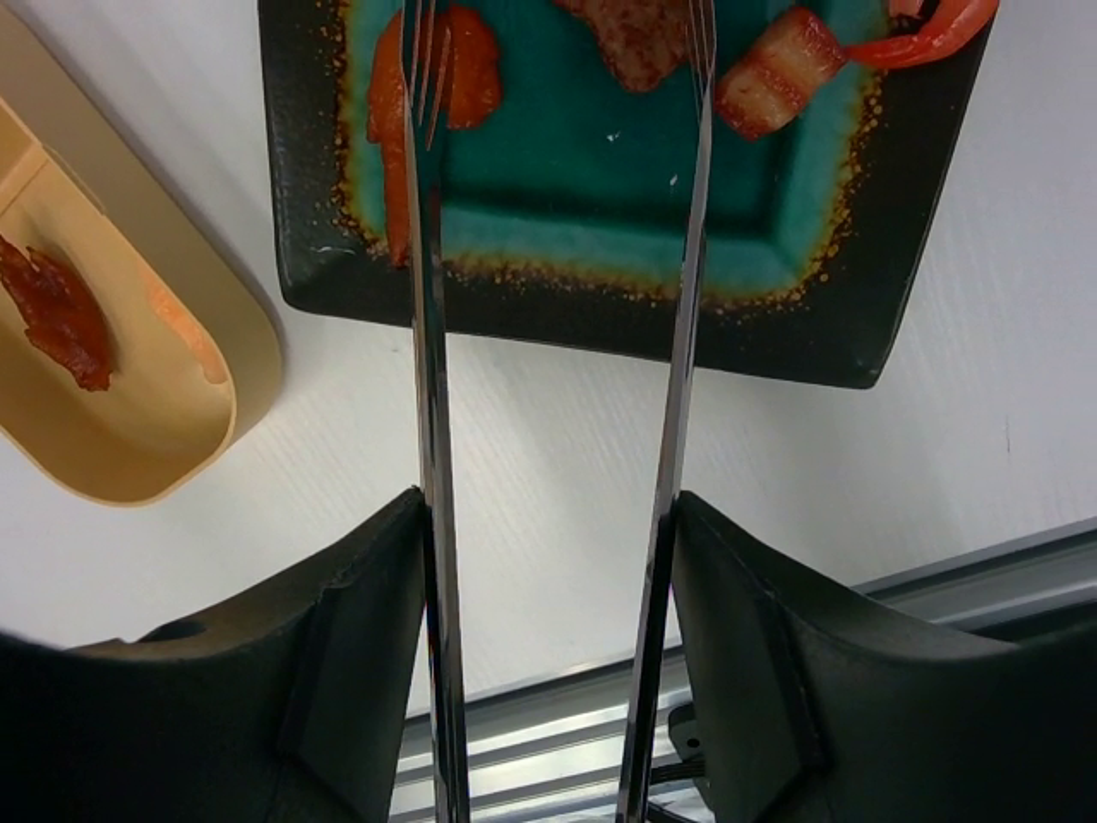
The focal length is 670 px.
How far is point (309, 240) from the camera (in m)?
0.226
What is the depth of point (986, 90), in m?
0.203
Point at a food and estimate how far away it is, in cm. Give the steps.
Position in the image: (55, 300)
Edges: (29, 255), (97, 390)
Size in the image = √((97 − 29)² + (390 − 255)²) = 151 px
True size ≈ 5.5 cm
Depth = focal length × true size ÷ size in the image = 670 × 5.5 ÷ 151 = 24.4 cm
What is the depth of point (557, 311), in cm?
22.4
